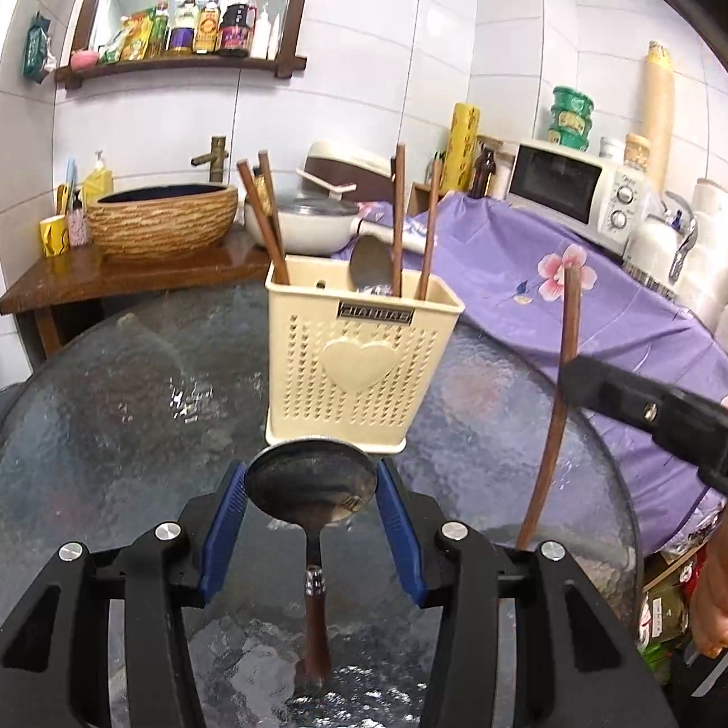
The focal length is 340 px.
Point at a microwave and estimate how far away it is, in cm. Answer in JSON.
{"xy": [573, 190], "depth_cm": 63.4}
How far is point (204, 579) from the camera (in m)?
0.065
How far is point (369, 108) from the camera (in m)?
0.921
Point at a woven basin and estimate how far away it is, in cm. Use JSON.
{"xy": [141, 223], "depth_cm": 58.1}
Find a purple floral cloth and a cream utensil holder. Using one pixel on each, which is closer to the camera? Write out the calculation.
Purple floral cloth: at (502, 259), depth ≈ 80.0 cm
Cream utensil holder: at (353, 360), depth ≈ 25.2 cm
Depths: 25.2 < 80.0
Closer: cream utensil holder
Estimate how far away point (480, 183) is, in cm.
88.3
